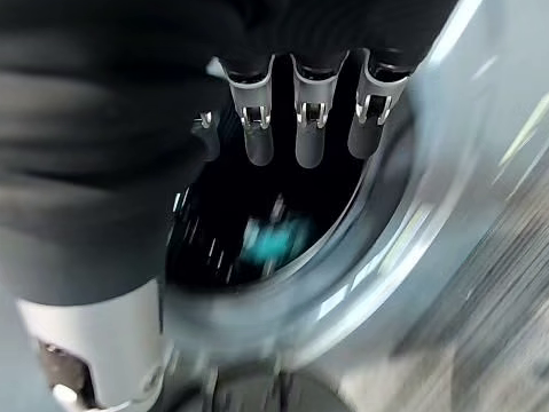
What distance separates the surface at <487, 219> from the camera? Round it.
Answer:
53 centimetres
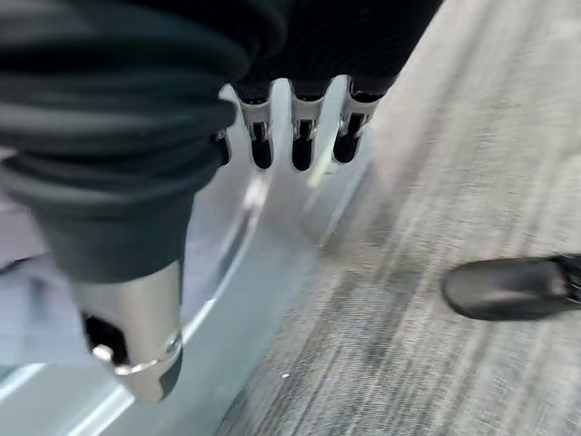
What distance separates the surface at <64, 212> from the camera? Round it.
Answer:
5 centimetres
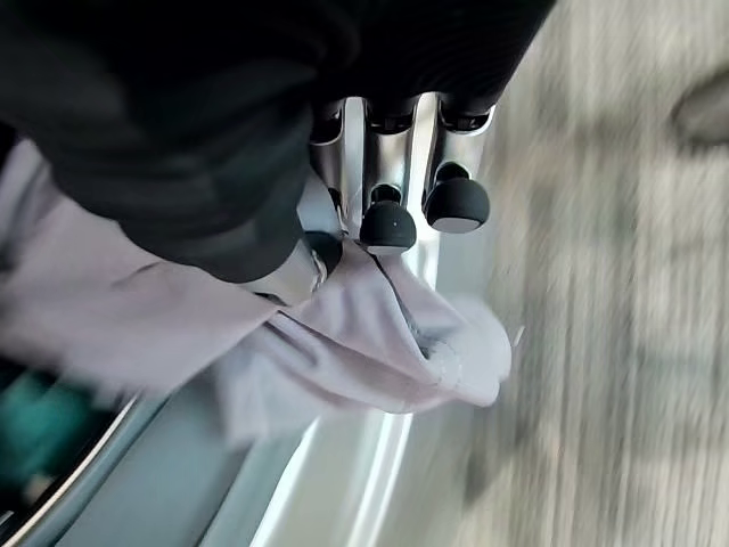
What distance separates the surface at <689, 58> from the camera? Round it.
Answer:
28 centimetres
